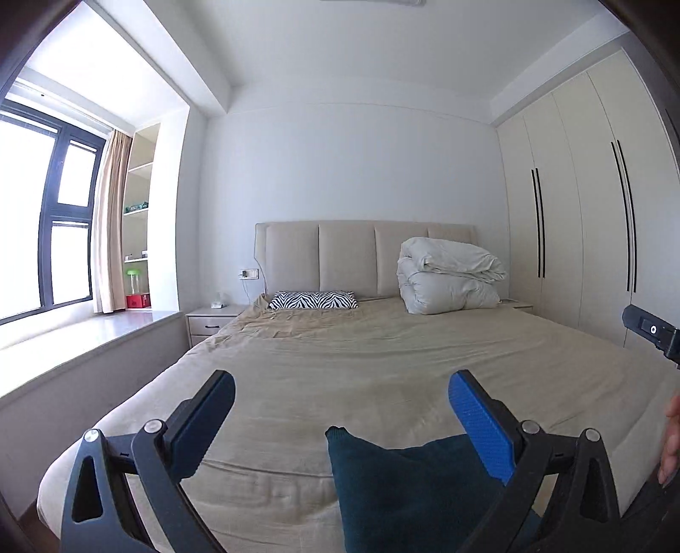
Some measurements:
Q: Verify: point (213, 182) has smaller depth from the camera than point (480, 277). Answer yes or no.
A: no
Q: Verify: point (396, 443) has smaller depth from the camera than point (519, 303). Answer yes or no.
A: yes
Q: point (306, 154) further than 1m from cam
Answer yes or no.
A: yes
